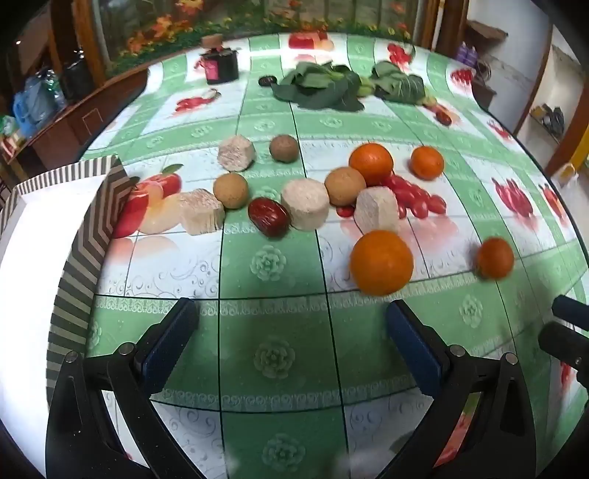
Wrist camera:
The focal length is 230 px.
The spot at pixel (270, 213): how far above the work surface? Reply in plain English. Its height is 0.018 m.
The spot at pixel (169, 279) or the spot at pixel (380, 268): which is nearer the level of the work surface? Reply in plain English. It's the spot at pixel (169, 279).
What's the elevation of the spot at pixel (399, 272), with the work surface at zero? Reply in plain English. It's 0.026 m up.
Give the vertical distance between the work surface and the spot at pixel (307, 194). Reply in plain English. Its height is 0.018 m.
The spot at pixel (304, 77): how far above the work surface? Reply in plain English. It's 0.032 m up.
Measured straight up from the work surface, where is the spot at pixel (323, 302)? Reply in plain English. It's 0.000 m up.
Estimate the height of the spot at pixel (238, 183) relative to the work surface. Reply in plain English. Its height is 0.018 m.
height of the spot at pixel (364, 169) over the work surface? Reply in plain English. It's 0.020 m up.
